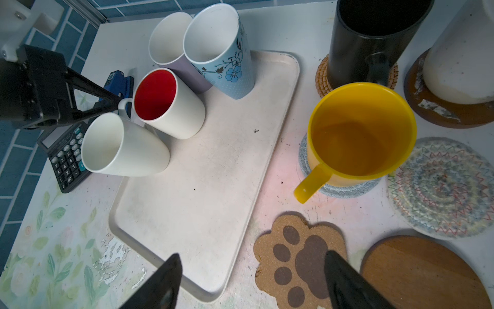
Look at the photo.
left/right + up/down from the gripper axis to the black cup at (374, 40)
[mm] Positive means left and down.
[-117, -109]

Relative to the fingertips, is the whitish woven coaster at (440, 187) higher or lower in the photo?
higher

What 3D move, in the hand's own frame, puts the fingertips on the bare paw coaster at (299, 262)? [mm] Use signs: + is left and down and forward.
[-65, 126, 87]

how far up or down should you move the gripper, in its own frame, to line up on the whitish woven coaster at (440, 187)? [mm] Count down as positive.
28

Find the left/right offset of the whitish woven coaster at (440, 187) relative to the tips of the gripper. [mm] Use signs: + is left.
-222

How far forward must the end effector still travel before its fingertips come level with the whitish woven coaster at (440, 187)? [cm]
10.3

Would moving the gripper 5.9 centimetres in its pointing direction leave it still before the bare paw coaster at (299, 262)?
yes

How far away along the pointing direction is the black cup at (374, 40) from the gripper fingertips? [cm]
12.9

